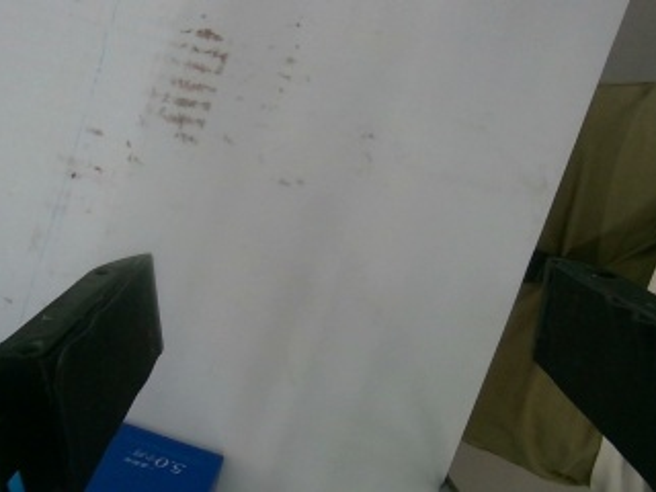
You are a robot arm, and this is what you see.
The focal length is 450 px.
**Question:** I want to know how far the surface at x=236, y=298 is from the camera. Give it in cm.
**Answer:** 28.4 centimetres

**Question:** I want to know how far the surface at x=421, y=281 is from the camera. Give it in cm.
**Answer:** 28.6 centimetres

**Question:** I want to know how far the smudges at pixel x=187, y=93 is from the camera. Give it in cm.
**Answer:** 27.8 centimetres

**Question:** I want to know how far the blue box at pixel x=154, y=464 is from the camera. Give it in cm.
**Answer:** 25.4 centimetres

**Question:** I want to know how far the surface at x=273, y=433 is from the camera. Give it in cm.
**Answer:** 28.7 centimetres

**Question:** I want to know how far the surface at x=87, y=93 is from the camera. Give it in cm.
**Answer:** 27.7 centimetres

